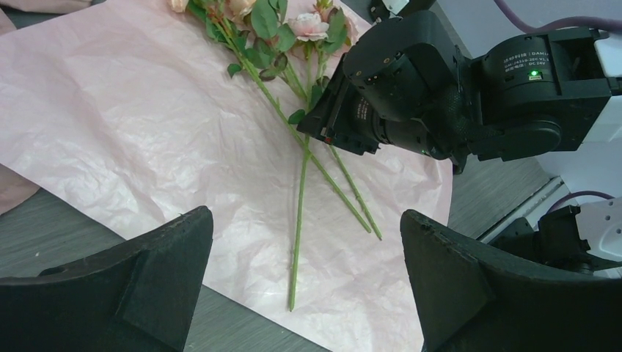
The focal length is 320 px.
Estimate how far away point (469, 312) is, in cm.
8.4
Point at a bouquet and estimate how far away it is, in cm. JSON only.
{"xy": [271, 40], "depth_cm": 43.3}
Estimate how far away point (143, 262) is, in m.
0.087
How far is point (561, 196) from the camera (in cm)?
66.6
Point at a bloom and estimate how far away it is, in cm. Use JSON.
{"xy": [307, 26], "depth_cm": 43.2}
